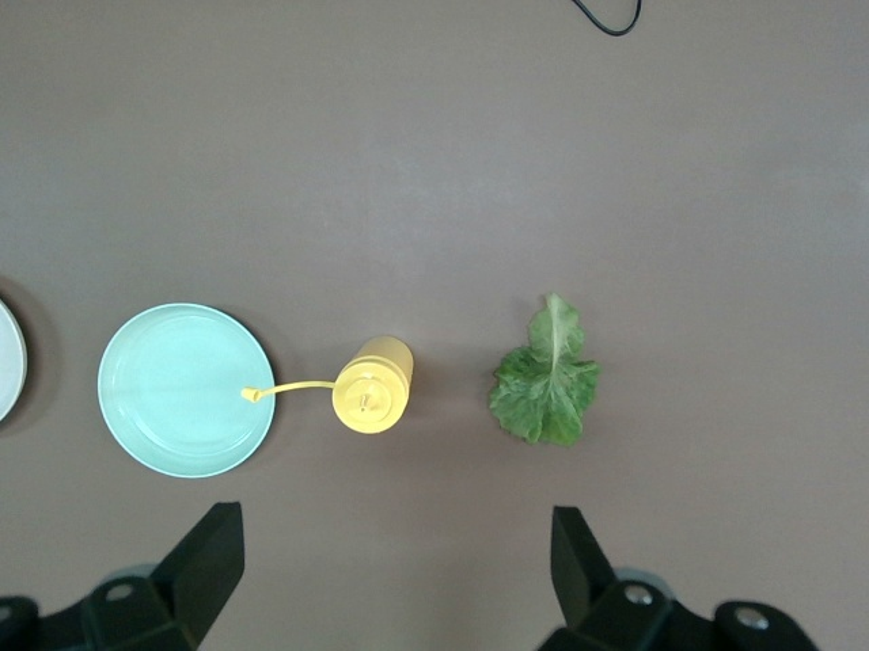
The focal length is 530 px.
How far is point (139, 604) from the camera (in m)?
0.10
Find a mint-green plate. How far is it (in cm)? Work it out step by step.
Position in the image: (177, 366)
Edges: (186, 304), (186, 476)
Size in the image = 476 - 304 = 172 px
Physical size ~ 19.6 cm
Distance from the camera = focal length * physical size / size in the image = 530 * 19.6 / 172 = 60.4 cm
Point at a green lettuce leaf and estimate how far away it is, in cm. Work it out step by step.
Position in the image: (541, 393)
Edges: (518, 435), (582, 330)
Size in the image = sqrt((582 - 518)**2 + (435 - 330)**2) = 123 px
Physical size ~ 14.0 cm
Distance from the camera = focal length * physical size / size in the image = 530 * 14.0 / 123 = 60.3 cm
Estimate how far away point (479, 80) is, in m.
0.56
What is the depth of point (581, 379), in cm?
58.8
